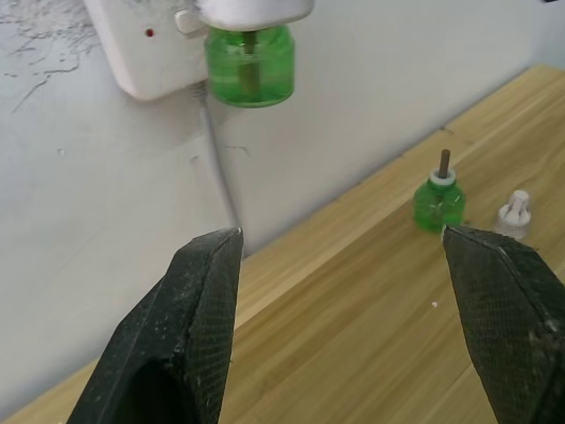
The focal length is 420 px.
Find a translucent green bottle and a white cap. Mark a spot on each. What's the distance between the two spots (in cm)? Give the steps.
Translucent green bottle: pixel (250, 62), depth ≈ 19.5 cm
White cap: pixel (514, 218), depth ≈ 35.8 cm
Gap across the image ≈ 21.8 cm
Depth gap = 35.8 - 19.5 = 16.3 cm
Total distance = √(gap across the image² + depth gap²) = √(21.8² + 16.3²) = 27.2 cm
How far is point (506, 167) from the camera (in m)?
0.432
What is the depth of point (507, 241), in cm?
7.9
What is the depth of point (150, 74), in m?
0.220
